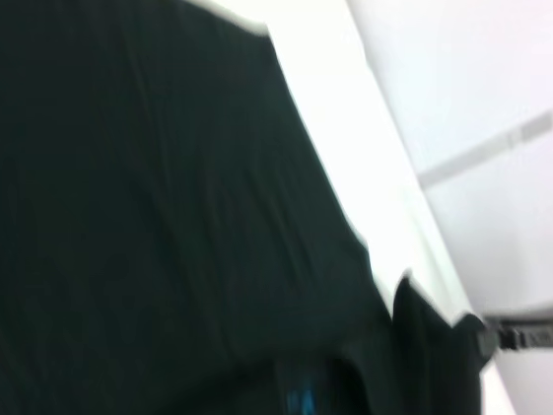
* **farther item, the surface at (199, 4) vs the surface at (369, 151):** surface at (369, 151)
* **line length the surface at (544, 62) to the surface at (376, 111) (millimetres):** 229
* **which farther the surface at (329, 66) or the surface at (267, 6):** surface at (329, 66)
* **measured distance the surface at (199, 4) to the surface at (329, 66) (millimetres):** 284
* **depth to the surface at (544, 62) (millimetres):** 823
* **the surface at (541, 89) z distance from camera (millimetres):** 825
